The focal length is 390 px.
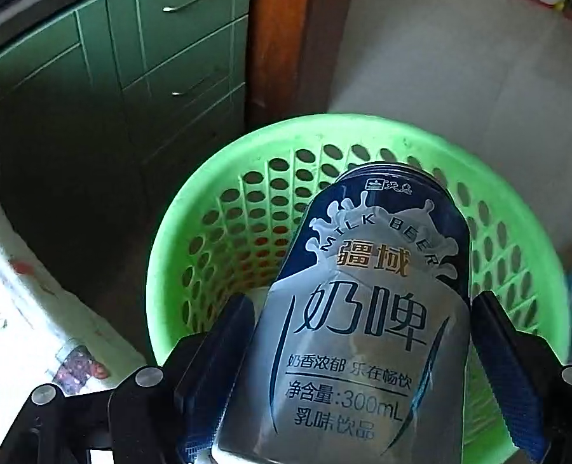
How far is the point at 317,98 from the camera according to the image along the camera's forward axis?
1228 mm

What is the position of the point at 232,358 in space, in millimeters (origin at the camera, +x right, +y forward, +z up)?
(-15, 99, -33)

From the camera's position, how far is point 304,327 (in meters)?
0.093

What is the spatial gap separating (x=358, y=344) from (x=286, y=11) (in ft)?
3.100

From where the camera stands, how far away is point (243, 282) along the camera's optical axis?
0.365 metres

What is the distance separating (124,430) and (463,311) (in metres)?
0.090

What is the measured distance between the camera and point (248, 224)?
0.317 m

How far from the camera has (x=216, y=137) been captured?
41.71 inches

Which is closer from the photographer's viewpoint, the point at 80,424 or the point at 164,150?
the point at 80,424

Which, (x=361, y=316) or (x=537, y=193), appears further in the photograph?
(x=537, y=193)

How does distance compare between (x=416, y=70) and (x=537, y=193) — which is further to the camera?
(x=416, y=70)

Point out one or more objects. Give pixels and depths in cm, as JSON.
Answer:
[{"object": "green basket", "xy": [543, 269], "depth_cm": 23.4}, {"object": "beer can", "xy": [363, 339], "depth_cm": 8.7}]

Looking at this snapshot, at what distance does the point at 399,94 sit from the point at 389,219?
1.631 metres

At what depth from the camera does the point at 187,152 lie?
98.5 cm

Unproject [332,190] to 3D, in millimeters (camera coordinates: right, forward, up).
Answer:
(15, 129, 14)

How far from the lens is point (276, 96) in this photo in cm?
108.2

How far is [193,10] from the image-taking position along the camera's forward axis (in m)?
0.696

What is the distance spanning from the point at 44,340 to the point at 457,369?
0.190 m
